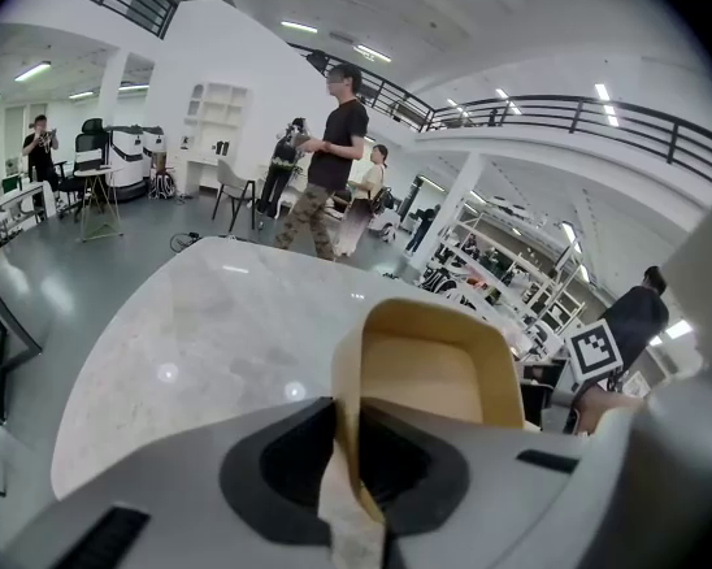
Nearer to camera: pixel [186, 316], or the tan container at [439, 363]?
Comparing pixel [186, 316] with the tan container at [439, 363], the nearer to the camera is the tan container at [439, 363].
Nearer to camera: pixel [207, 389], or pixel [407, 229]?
Comparing pixel [207, 389] with pixel [407, 229], the nearer to the camera is pixel [207, 389].
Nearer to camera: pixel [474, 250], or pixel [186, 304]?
Comparing pixel [474, 250] with pixel [186, 304], the nearer to the camera is pixel [186, 304].
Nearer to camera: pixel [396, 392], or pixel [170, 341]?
Comparing pixel [396, 392] with pixel [170, 341], the nearer to the camera is pixel [396, 392].
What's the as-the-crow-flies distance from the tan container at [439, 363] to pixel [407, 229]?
distance from the tan container at [439, 363] to pixel [407, 229] is roughly 513.4 centimeters
